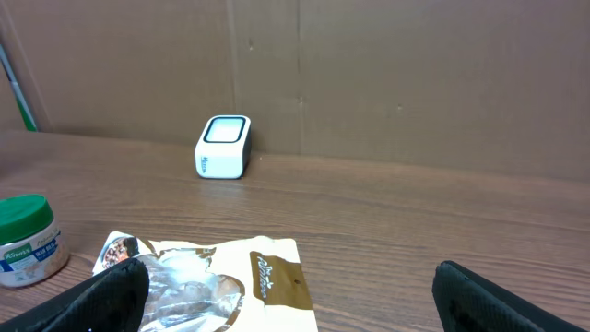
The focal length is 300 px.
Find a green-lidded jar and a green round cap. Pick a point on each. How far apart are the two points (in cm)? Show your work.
Green-lidded jar: pixel (33, 248), depth ≈ 32.2 cm
Green round cap: pixel (25, 210), depth ≈ 32.1 cm
Gap in the image plane ≈ 4.2 cm
Depth gap = 32.2 − 32.1 = 0.1 cm
Total distance = √(gap in the image plane² + depth gap²) = √(4.2² + 0.1²) = 4.2 cm
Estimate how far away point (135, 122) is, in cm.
76.2
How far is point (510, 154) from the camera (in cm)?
54.1
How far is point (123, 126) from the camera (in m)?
0.78
